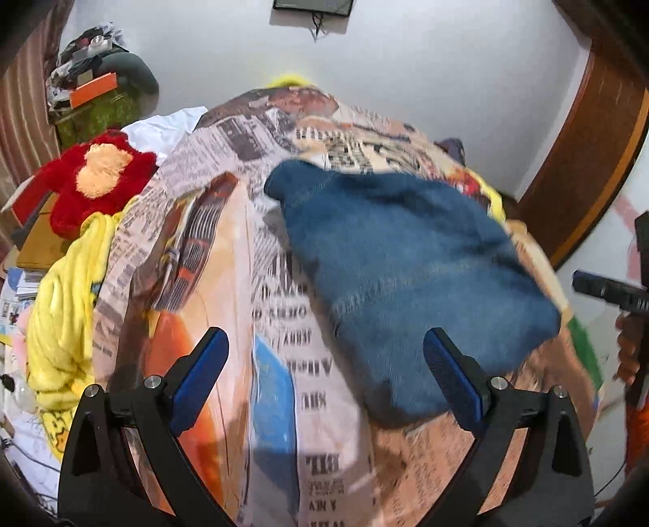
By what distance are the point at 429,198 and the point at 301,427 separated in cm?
26.3

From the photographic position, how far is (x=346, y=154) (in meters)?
0.437

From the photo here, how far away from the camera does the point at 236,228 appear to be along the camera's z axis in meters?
0.340

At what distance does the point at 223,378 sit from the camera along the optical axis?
21.7cm

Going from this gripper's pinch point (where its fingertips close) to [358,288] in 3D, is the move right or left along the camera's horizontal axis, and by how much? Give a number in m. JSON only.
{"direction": "right", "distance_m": 0.027}

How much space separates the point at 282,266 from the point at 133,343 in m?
0.221

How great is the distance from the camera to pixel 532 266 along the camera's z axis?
37.0 cm

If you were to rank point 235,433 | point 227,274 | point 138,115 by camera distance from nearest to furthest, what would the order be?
1. point 235,433
2. point 227,274
3. point 138,115

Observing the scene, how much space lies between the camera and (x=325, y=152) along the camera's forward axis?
0.448 metres

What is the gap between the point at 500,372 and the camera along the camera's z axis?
0.151 meters

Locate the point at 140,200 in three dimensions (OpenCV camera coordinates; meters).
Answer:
(-0.311, -0.102, 0.325)

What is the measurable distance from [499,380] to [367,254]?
169 mm

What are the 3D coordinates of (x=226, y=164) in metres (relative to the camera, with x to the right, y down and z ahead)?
(-0.194, -0.189, 0.439)

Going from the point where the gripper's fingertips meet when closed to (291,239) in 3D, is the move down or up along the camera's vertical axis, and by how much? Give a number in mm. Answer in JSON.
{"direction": "up", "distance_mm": 57}

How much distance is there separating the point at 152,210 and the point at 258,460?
0.355 m

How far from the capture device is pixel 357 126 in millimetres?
603

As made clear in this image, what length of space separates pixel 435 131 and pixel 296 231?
64.60 inches

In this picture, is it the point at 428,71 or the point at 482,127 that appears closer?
the point at 428,71

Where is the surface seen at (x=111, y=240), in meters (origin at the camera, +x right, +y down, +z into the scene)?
(-0.298, -0.029, 0.251)

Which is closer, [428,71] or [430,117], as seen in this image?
[428,71]

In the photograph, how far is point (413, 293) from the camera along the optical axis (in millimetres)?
191

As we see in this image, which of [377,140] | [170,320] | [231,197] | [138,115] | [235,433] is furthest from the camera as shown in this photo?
[138,115]

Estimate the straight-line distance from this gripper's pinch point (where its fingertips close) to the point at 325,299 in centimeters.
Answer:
8.6

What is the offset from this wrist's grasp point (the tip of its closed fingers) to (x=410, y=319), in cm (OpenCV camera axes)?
(6.4, 0.9, 4.5)

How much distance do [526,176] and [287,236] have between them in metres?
2.435

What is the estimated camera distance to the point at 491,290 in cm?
19.4
